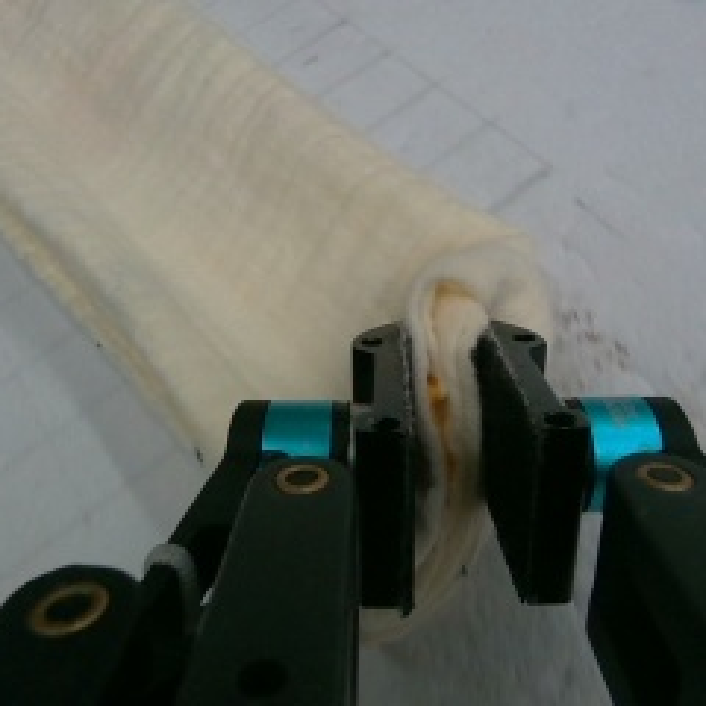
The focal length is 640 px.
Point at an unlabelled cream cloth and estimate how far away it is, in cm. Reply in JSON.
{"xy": [230, 236], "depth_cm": 14.3}
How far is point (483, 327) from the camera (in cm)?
10.0
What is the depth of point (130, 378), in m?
0.13
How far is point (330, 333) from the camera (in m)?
0.12
